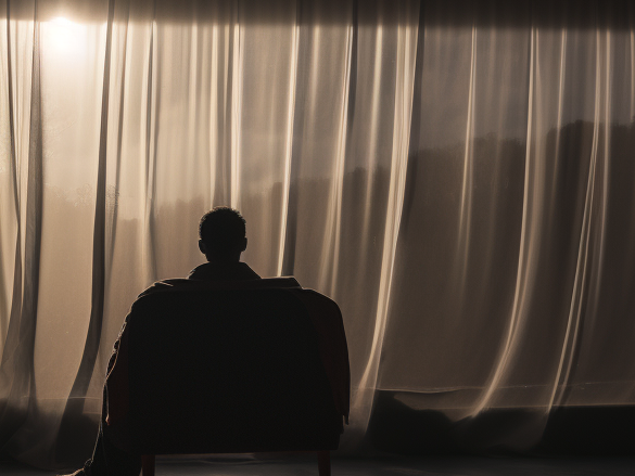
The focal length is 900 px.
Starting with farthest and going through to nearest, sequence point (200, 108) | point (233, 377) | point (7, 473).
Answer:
1. point (200, 108)
2. point (7, 473)
3. point (233, 377)

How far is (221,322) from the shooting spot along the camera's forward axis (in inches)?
97.3

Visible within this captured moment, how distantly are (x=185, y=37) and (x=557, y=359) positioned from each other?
221 cm

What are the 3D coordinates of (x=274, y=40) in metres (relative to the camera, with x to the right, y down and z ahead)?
(-0.20, -0.88, 4.03)

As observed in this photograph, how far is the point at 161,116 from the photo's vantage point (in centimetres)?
389

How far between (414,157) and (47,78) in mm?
1658

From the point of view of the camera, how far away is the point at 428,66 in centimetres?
421

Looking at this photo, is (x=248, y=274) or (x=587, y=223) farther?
(x=587, y=223)

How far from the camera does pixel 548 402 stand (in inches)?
162

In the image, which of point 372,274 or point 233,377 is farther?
point 372,274

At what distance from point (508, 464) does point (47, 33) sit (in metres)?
2.65

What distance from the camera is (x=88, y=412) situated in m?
3.64

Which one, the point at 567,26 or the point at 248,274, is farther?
the point at 567,26

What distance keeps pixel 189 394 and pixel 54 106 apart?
71.8 inches

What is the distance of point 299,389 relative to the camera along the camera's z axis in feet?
8.31

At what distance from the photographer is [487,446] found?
4.04 m

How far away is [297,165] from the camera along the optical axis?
4.00m

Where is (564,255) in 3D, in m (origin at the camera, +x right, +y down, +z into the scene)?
(1.12, 0.08, 4.25)

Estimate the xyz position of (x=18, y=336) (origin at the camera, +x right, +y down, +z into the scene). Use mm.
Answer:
(-1242, 410, 3629)

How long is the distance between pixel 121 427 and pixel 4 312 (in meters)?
1.42

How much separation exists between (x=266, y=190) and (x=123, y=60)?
33.1 inches

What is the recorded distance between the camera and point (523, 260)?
166 inches

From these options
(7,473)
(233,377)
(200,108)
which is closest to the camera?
(233,377)
